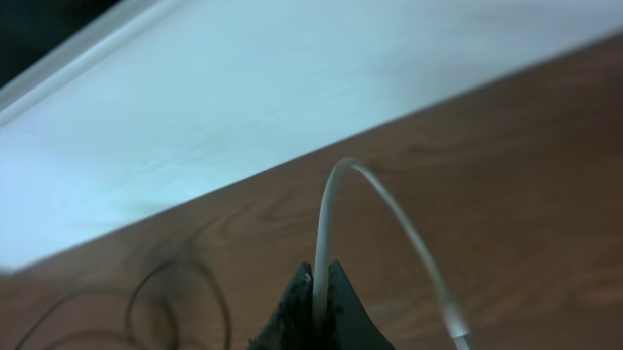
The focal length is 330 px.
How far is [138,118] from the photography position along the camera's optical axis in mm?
523

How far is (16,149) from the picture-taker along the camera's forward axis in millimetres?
549

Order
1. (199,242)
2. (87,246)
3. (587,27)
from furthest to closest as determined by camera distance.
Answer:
(87,246) → (199,242) → (587,27)

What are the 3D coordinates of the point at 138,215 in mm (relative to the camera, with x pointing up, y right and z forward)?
(-99, -422, 790)

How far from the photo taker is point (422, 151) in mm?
554

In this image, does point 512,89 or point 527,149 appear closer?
point 527,149

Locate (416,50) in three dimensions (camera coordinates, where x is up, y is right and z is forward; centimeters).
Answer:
(18.2, 15.4, 47.8)

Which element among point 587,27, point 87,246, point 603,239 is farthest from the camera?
point 87,246

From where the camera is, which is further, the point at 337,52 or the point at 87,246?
the point at 87,246

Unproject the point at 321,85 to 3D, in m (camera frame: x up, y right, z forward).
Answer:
(0.140, 0.016, 0.514)

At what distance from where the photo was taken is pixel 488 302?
422mm

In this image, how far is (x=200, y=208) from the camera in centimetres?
73.3

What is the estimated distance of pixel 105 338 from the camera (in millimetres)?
697

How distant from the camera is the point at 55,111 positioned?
49.0cm

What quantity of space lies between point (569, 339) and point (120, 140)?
69.9 centimetres

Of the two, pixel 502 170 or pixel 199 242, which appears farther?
pixel 199 242

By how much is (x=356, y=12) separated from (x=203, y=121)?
0.297m

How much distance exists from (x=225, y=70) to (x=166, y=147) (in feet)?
0.695

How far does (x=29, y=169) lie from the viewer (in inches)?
23.47

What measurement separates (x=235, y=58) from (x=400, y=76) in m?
0.255

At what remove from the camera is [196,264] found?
67.1 cm

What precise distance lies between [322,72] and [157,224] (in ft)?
1.811

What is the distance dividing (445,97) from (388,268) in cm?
30.9
